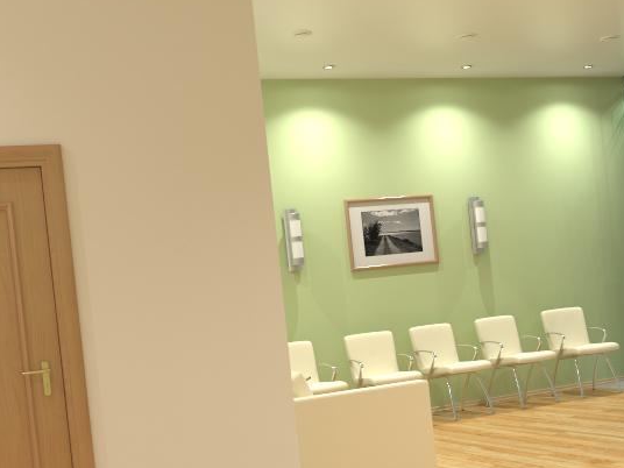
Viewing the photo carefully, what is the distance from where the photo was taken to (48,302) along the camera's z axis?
4.71m

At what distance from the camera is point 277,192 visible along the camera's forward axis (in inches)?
383

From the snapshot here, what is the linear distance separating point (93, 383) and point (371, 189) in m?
5.75

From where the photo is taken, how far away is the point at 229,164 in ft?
16.9

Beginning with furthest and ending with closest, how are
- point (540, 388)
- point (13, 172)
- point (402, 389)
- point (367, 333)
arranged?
point (540, 388) → point (367, 333) → point (402, 389) → point (13, 172)

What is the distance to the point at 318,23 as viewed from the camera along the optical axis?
799 cm

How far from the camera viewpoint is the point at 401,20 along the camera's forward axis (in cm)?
815

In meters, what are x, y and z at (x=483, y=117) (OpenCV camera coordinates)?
(1.78, -1.21, 10.80)

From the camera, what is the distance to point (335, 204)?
9977 millimetres

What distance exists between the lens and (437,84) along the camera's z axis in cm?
1059

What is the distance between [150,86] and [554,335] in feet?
22.1

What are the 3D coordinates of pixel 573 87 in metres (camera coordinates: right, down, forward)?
(2.84, -1.58, 11.33)

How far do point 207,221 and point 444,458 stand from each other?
337 cm

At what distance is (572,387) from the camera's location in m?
11.0

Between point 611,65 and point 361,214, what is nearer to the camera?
point 361,214

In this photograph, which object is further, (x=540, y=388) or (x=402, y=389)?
(x=540, y=388)

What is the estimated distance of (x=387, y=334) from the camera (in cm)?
982

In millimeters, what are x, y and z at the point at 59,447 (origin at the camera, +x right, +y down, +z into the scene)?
(-1152, 975, 4664)

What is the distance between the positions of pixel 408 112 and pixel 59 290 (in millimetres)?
6257

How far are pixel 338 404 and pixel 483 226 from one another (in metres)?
5.13

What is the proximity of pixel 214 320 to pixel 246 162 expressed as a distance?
2.65ft

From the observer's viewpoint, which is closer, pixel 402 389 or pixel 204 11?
pixel 204 11

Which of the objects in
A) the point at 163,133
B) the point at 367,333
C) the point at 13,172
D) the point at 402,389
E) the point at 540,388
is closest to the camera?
the point at 13,172
